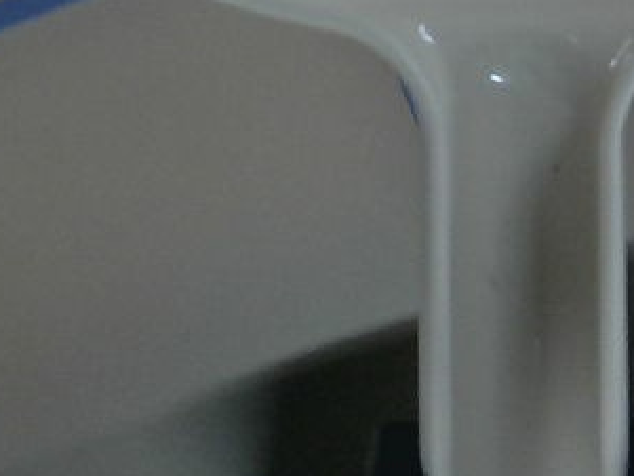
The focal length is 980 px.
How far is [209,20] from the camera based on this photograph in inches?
13.18

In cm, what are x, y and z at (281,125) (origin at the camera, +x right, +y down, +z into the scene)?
(-1.2, -3.9, 34.3)

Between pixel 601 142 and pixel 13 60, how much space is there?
25.6cm

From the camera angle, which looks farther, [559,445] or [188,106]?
[188,106]

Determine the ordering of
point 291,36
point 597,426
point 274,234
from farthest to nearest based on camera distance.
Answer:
point 274,234
point 291,36
point 597,426

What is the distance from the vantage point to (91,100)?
0.348 m

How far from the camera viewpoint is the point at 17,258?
14.52 inches

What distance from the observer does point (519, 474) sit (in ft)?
0.479

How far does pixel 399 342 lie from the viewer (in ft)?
1.180

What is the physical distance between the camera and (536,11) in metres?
0.148

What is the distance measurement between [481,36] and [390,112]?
7.57 inches

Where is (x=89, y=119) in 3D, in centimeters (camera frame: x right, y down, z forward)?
(-7.8, -4.2, 35.0)

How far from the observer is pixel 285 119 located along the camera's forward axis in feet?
1.121

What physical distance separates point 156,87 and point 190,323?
8.7 centimetres

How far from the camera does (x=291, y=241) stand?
1.163ft

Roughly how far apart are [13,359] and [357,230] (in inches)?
5.32

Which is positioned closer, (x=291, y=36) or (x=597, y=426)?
(x=597, y=426)

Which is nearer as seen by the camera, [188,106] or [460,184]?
[460,184]

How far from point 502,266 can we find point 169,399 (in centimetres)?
25.2

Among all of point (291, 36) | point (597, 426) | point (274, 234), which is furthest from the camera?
point (274, 234)

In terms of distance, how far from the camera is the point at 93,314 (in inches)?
14.63

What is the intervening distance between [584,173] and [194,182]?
0.224 meters

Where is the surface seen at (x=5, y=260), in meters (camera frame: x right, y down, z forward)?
(-0.110, 0.007, 0.369)
